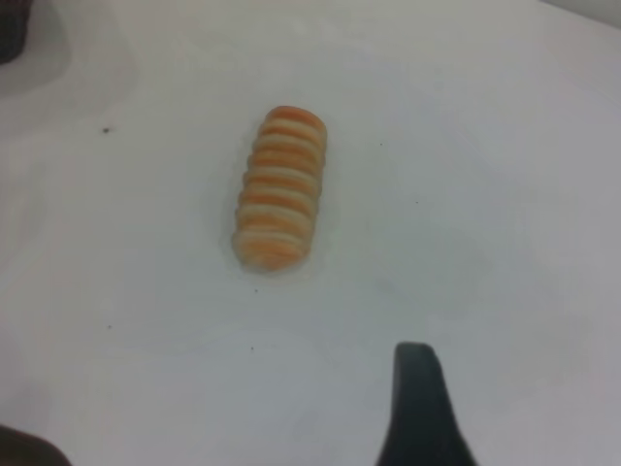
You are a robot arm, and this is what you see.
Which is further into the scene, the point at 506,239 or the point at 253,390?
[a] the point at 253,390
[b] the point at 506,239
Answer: [b] the point at 506,239
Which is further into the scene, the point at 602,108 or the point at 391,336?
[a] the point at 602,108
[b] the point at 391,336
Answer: [a] the point at 602,108
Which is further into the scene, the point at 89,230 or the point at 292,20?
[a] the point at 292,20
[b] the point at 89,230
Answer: [a] the point at 292,20
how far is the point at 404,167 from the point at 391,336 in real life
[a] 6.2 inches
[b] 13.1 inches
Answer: [a] 6.2 inches
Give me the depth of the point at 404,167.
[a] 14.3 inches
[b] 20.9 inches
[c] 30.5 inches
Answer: [b] 20.9 inches
